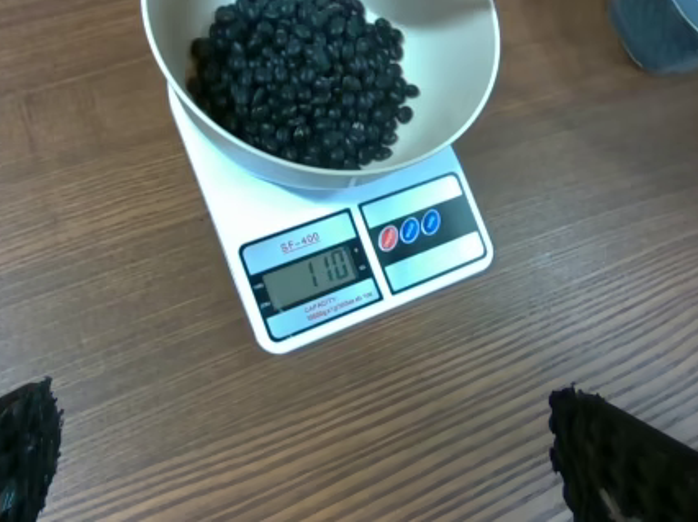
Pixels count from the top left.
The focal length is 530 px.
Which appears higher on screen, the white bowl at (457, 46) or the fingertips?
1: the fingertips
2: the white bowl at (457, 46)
2

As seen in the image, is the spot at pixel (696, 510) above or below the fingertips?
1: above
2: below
2

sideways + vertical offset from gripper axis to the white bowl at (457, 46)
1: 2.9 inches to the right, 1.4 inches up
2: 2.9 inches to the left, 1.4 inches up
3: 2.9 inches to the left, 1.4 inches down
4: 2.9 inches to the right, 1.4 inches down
1

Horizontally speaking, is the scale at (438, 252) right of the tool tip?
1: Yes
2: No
1

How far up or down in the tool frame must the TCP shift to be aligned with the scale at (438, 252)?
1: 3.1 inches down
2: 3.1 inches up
1

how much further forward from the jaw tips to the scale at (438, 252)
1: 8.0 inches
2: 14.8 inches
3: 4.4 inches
1

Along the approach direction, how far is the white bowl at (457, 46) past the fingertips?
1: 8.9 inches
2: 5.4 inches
1

